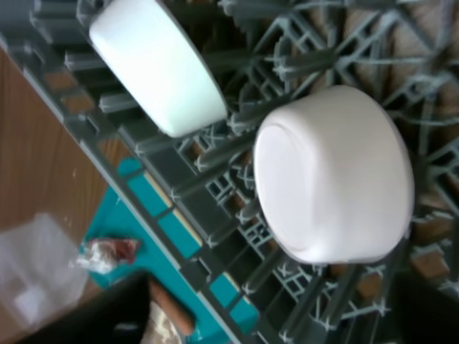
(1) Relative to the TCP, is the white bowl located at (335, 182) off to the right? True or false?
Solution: True.
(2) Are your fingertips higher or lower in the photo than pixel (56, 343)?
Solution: Higher.
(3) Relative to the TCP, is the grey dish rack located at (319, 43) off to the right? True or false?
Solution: True.
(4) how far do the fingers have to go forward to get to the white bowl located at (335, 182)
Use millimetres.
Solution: Approximately 76 mm.
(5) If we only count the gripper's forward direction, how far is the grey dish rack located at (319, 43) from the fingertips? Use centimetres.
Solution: Approximately 18.4 cm.
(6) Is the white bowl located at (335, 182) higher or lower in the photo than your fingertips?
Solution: Higher.
